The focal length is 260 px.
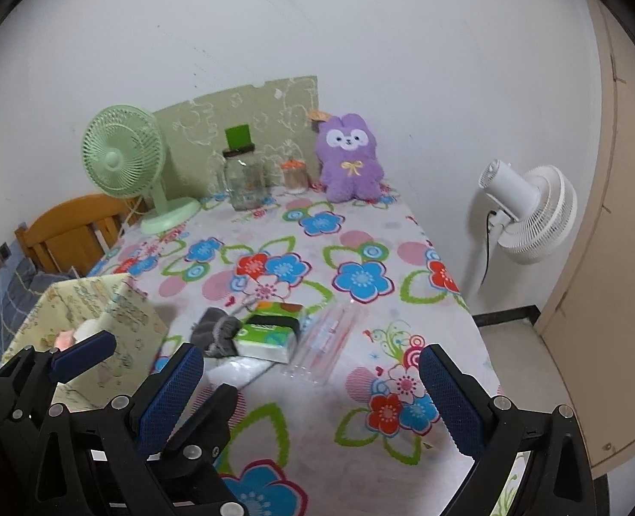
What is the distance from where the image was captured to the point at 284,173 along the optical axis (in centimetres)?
59.0

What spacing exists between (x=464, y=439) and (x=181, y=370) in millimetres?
106

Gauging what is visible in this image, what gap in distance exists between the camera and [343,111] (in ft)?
1.885

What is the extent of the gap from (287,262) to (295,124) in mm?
394

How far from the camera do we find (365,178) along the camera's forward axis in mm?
528

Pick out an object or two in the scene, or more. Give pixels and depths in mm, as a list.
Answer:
- pouch [218,331]: 243 mm

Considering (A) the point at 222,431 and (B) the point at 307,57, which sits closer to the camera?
(A) the point at 222,431

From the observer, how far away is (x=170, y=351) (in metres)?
0.268

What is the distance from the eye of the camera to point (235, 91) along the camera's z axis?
53.5 cm

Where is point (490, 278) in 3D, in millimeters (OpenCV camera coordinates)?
(692, 72, 891)

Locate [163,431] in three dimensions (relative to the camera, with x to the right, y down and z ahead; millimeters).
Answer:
(-54, 60, 65)

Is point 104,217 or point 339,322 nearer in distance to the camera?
point 339,322

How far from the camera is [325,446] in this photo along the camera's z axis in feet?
0.580

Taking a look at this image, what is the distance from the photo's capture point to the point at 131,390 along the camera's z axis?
198 mm

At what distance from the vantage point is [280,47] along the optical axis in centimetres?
47.3

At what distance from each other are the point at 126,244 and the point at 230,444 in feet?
1.807

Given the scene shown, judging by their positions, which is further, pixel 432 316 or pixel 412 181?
pixel 412 181

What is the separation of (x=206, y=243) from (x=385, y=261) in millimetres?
320
